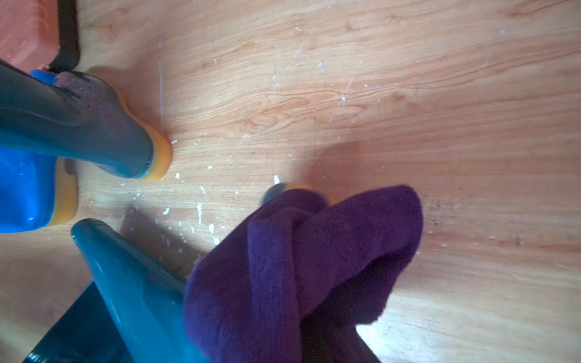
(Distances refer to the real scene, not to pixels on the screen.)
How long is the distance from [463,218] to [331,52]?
180mm

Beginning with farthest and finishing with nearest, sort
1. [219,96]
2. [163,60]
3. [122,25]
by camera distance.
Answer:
[122,25], [163,60], [219,96]

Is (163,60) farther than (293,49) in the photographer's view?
Yes

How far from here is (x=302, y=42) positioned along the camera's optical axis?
8.59 inches

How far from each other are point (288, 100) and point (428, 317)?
0.217 metres

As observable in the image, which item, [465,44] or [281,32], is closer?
[465,44]

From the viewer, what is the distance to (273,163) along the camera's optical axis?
215mm

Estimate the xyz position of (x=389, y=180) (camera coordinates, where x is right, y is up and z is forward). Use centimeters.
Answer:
(9.0, -0.1, 17.6)

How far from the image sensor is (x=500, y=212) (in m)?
0.149

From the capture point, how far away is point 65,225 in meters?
0.334

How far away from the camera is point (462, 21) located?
6.67 inches

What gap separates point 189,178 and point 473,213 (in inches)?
11.07

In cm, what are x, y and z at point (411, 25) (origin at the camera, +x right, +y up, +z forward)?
(11.3, 12.9, 18.3)

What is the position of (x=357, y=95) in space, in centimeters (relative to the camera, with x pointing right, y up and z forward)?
(6.8, 7.5, 19.3)

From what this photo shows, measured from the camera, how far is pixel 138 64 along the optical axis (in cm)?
30.9

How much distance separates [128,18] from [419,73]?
1.418 feet

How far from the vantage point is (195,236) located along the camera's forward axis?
240mm

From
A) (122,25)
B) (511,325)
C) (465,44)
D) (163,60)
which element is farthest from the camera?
(122,25)

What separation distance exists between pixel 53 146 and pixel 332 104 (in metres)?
0.239

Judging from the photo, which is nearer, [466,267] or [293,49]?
[466,267]

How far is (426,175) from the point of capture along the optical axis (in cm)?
16.7

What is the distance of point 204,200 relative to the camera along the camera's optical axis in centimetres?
24.1

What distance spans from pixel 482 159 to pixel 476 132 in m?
0.020
